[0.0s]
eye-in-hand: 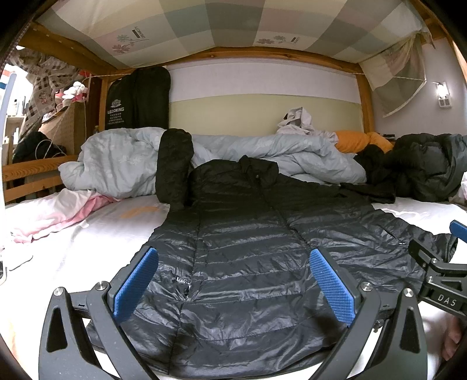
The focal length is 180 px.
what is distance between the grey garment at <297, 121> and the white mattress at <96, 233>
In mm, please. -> The grey garment at <297, 121> and the white mattress at <96, 233> sit about 1064 mm from each other.
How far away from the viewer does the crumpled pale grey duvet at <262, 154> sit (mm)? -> As far as I can tell, the crumpled pale grey duvet at <262, 154> is 754 mm from the camera.
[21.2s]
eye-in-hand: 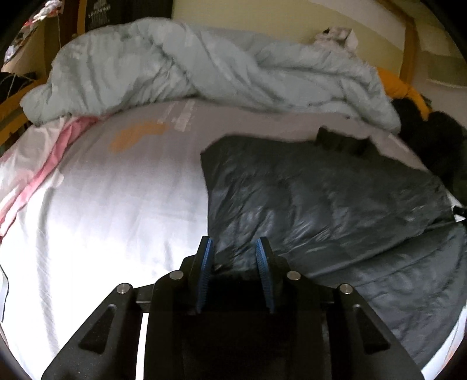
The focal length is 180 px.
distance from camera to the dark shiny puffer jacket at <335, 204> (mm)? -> In this image, the depth of the dark shiny puffer jacket at <335, 204> is roughly 154 mm.
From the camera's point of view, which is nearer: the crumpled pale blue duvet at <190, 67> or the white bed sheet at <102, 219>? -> Out of the crumpled pale blue duvet at <190, 67> and the white bed sheet at <102, 219>, closest to the camera is the white bed sheet.
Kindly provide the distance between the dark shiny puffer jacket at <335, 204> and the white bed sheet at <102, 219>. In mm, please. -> The real-world distance between the dark shiny puffer jacket at <335, 204> and the white bed sheet at <102, 219> is approximately 258 mm.
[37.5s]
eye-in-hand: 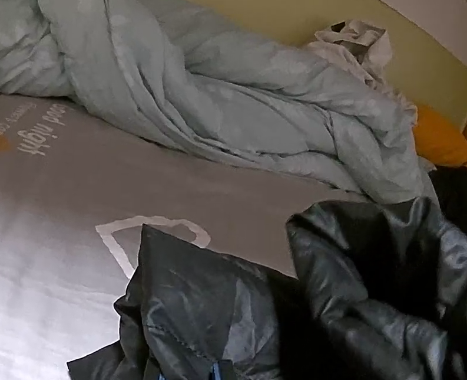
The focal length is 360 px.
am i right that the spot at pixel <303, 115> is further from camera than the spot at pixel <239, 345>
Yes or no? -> Yes.
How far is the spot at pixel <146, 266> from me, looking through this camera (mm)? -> The distance between the camera and the spot at pixel <146, 266> comes out to 130 mm.
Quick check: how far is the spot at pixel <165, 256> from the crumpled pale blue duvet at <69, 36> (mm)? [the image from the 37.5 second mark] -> As the crow flies, the spot at pixel <165, 256> to the crumpled pale blue duvet at <69, 36> is 515 mm.
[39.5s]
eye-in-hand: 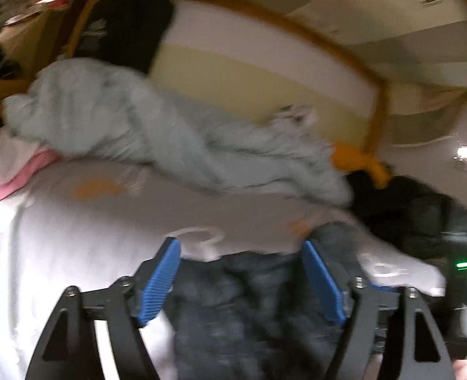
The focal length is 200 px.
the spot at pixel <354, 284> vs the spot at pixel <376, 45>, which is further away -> For the spot at pixel <354, 284> versus the spot at pixel <376, 45>, the deeper object is the spot at pixel <376, 45>.
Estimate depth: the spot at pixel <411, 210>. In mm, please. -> The estimated depth of the spot at pixel <411, 210> from the camera is 499 mm.
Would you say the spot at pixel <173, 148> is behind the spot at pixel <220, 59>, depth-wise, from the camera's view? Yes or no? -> No.
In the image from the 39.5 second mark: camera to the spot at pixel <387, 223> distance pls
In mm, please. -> From where the picture was taken, the spot at pixel <387, 223> is about 603 mm away.
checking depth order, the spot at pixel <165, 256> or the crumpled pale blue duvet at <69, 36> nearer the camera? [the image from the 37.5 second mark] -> When the spot at pixel <165, 256> and the crumpled pale blue duvet at <69, 36> are compared by distance to the camera, the closer is the spot at pixel <165, 256>.
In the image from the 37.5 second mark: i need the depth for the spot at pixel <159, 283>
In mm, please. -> The estimated depth of the spot at pixel <159, 283> from the camera is 124 mm.
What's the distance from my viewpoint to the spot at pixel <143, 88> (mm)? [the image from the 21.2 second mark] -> Seen from the camera, the spot at pixel <143, 88> lies at a depth of 413 mm.
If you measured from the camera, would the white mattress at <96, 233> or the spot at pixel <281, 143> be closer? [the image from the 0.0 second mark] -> Comparing how far the white mattress at <96, 233> and the spot at pixel <281, 143> are from the camera, the nearer is the white mattress at <96, 233>.
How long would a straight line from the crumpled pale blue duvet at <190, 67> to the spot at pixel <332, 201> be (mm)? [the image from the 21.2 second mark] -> The vector from the crumpled pale blue duvet at <190, 67> to the spot at pixel <332, 201> has a length of 473 mm.
